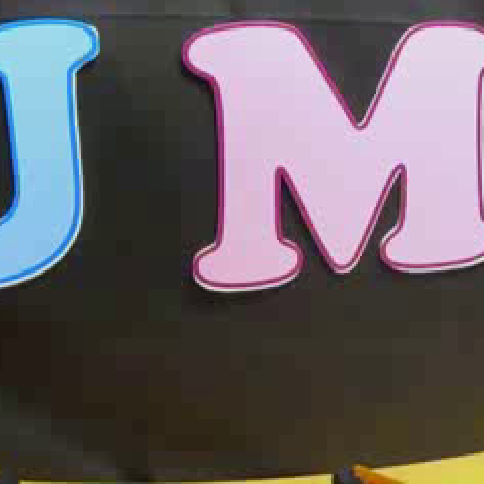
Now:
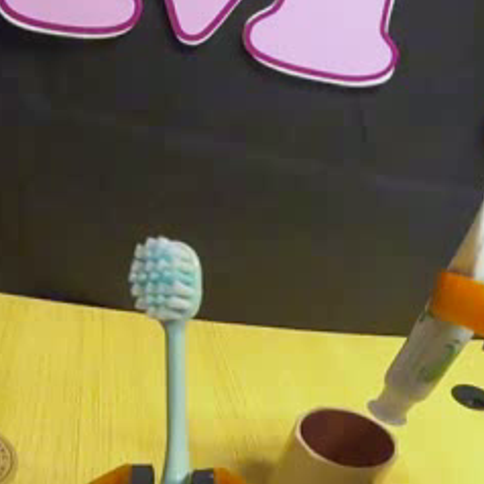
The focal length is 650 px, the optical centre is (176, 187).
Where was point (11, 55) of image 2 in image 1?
[209, 310]
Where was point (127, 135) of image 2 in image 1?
[311, 342]
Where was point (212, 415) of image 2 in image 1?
out of view
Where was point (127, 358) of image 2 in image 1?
out of view
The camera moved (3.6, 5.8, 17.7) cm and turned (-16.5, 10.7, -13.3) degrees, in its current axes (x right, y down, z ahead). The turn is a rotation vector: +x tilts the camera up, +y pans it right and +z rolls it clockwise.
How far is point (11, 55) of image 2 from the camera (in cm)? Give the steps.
Same point in image 1: (209, 310)
Lens distortion: too large to triangulate
Depth by eye ≈ 53.2 cm
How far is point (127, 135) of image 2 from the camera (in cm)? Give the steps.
Same point in image 1: (311, 342)
Lens distortion: too large to triangulate
Depth by eye ≈ 59.0 cm
